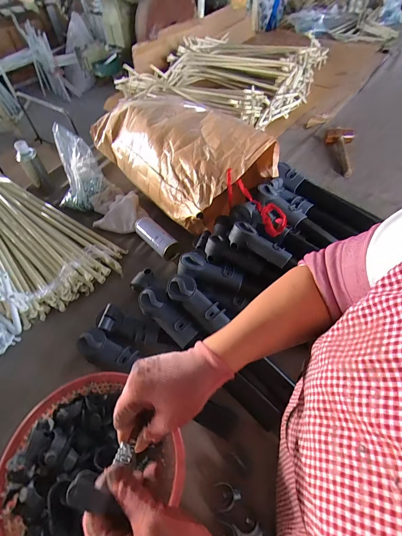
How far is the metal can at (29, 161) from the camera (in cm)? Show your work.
Edges: (16, 140), (45, 184)
Actual size ~ 18.7 cm
Size in pixels = sqrt((45 - 16)**2 + (184 - 140)**2) = 53 px
Focal length ~ 290 px
Depth = focal length * actual size / size in pixels = 290 * 18.7 / 53 = 102.3 cm
